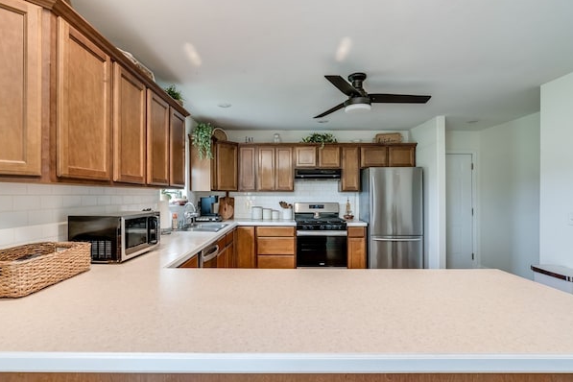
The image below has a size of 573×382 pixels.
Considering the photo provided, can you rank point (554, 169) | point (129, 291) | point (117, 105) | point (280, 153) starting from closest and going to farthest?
point (129, 291) < point (117, 105) < point (554, 169) < point (280, 153)

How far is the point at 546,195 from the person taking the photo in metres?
2.84

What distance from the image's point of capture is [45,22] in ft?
3.65

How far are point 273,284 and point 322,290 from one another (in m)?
0.21

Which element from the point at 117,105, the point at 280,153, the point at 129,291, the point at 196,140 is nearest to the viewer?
the point at 129,291

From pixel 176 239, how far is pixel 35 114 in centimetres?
156

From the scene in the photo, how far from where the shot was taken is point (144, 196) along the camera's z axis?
105 inches

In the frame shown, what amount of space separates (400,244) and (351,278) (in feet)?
10.3

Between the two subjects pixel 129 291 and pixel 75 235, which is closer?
pixel 129 291

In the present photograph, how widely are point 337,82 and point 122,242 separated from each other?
1.89 metres

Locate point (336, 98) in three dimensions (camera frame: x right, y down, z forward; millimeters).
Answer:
(539, -1004, 3171)

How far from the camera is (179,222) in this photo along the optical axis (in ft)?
11.2

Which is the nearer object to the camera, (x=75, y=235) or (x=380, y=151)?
(x=75, y=235)

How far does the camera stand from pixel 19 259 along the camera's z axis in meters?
1.19

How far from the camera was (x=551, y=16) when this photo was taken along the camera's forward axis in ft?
5.80

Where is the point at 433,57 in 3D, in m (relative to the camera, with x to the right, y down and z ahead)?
(1.11, -1.02, 2.25)

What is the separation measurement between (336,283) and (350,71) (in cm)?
190

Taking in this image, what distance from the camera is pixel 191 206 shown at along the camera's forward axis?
3740mm

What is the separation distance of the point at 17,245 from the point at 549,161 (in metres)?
4.07

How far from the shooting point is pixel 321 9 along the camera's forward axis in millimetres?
1644

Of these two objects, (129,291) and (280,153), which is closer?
(129,291)

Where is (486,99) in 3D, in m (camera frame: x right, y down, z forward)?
(2.21, -1.01, 3.28)

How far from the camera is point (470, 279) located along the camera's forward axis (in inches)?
51.6
